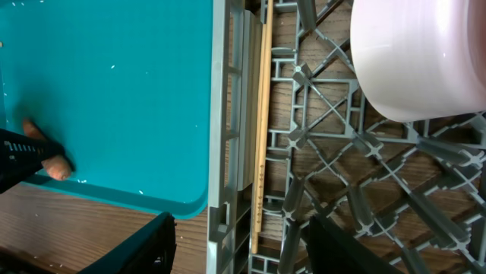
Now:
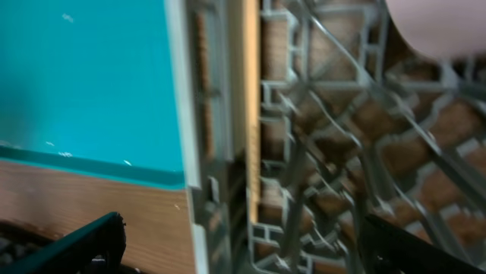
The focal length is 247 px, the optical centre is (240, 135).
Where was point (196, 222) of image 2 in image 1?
[210, 240]
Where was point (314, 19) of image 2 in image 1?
[312, 86]
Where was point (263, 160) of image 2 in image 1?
[266, 196]
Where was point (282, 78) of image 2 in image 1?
[285, 127]
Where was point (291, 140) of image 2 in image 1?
[291, 178]
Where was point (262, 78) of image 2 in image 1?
[269, 127]
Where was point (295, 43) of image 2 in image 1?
[297, 102]
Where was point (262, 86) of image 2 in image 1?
[269, 133]
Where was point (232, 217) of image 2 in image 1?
[237, 244]
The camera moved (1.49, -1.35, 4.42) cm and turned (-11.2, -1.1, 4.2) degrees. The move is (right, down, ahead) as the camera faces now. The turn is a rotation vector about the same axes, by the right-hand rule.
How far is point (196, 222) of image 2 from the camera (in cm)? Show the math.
Same point in image 1: (210, 240)
Lens distortion: small
Corrected for the turn = (210, 240) rotated by (11.2, 1.1, -4.2) degrees = (222, 188)
Parallax in y = 188 - 222 = -34 px
Pixels from centre = 188 - 135 = 53 px
Depth = (focal length × move down - pixels from centre × move ahead) / parallax = (247 × (-1.35) - 53 × 4.42) / (-34) = (-333.45 - 234.26) / (-34) = -567.71 / (-34) = 16.7 cm
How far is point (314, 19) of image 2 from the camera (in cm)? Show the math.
Same point in image 1: (312, 86)
Lens distortion: small
Corrected for the turn = (312, 86) rotated by (11.2, 1.1, -4.2) degrees = (316, 27)
Parallax in y = 27 - 19 = 8 px, too small to triangulate
Estimated depth ≈ 17.9 cm
